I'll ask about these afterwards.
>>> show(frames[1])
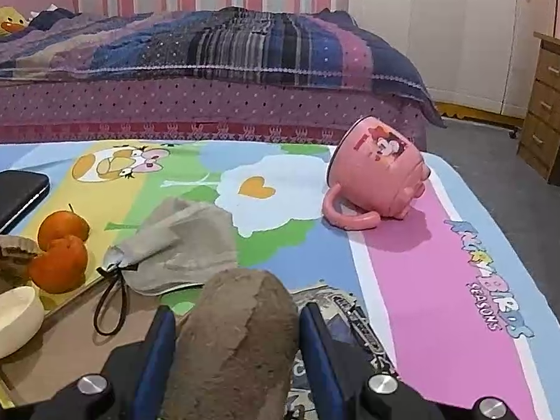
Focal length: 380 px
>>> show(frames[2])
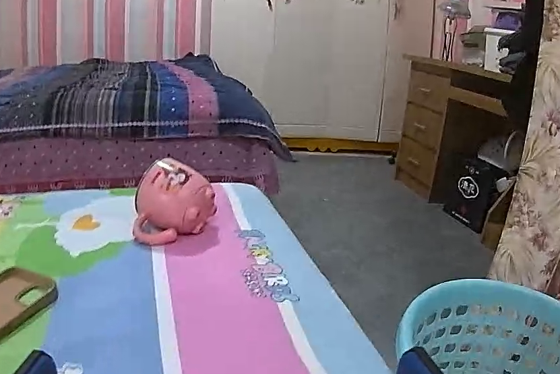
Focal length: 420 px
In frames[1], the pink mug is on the right.
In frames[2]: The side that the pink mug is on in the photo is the left.
